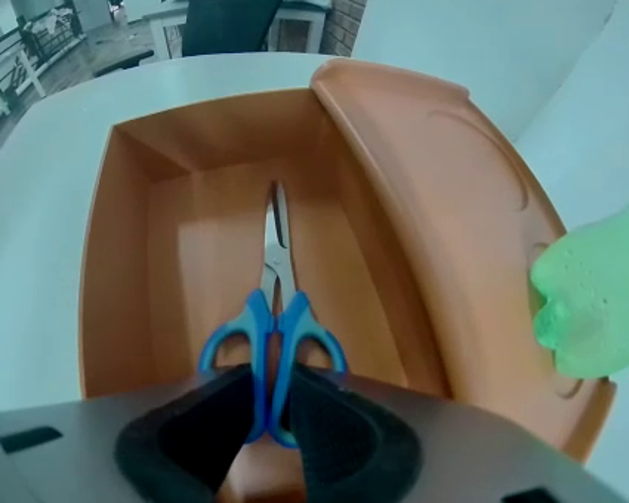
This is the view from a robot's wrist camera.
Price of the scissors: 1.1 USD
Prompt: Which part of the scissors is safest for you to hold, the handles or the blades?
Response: Handles

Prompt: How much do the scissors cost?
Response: The scissors cost 1.1 USD.

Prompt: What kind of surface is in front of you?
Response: It is a pale, smooth tabletop with rounded corners.

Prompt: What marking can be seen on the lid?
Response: The lid has curved, molded outlines on its surface.

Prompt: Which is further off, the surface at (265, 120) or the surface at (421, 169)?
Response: surface at (265, 120)

